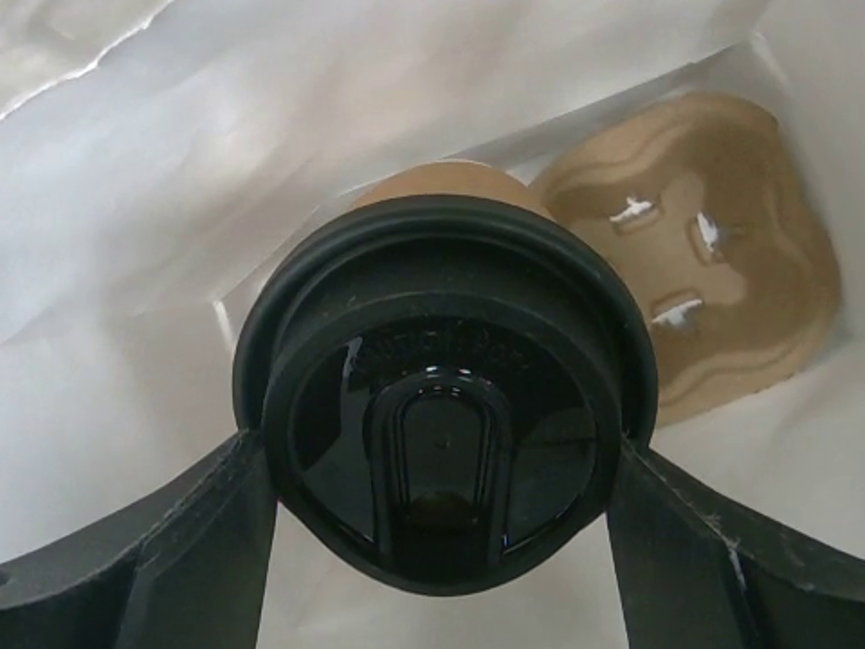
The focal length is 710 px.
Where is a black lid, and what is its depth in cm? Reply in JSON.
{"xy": [446, 368], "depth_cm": 12.9}
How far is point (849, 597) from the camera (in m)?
0.065
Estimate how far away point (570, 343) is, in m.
0.125
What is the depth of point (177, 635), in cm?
9.3
